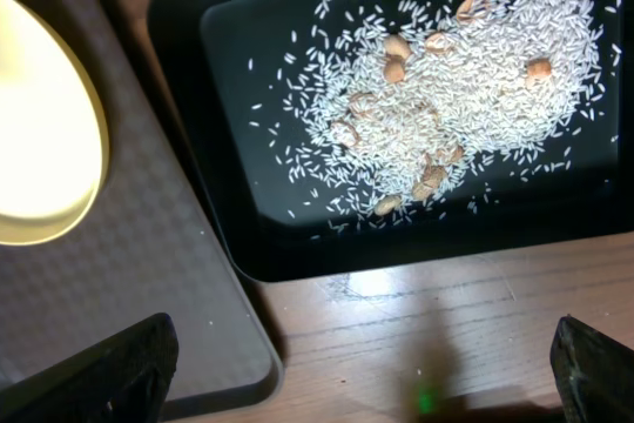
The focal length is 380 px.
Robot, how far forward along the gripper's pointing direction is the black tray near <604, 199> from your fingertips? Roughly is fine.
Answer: About 16 centimetres
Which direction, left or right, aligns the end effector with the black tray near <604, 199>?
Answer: Right
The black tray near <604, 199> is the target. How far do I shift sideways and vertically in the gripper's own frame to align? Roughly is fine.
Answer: Right: 16 centimetres; down: 3 centimetres
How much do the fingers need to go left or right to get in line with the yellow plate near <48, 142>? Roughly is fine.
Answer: Left: 23 centimetres
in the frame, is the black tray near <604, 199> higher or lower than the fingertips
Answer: Higher
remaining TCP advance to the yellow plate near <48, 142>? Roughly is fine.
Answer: About 20 centimetres
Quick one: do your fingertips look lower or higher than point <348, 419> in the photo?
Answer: Higher
